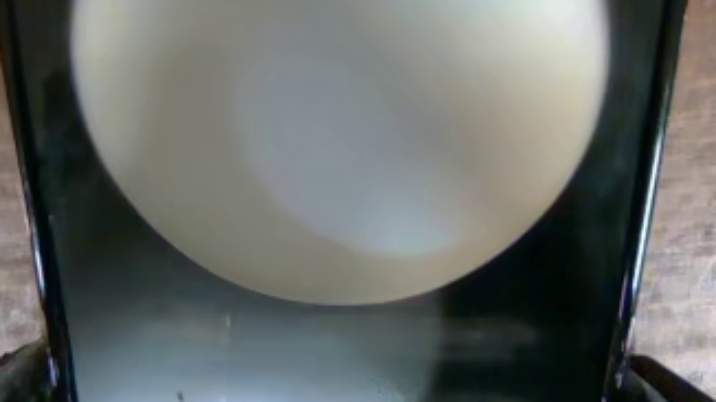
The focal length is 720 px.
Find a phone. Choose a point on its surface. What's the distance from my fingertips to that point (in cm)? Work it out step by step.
Where the fingertips would meet: pixel (343, 390), depth ≈ 9.5 cm
Phone: pixel (424, 400), depth ≈ 9.3 cm
Ahead = object depth - fingertip depth = 9.3 - 9.5 = -0.2 cm
Right of the fingertips ≈ 1.1 cm
Down from the fingertips ≈ 0.1 cm
Total distance = √(ahead² + right² + down²) = √((-0.2)² + 1.1² + 0.1²) = 1.1 cm
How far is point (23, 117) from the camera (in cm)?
8.2
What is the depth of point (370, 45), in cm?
7.7
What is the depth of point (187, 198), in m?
0.08
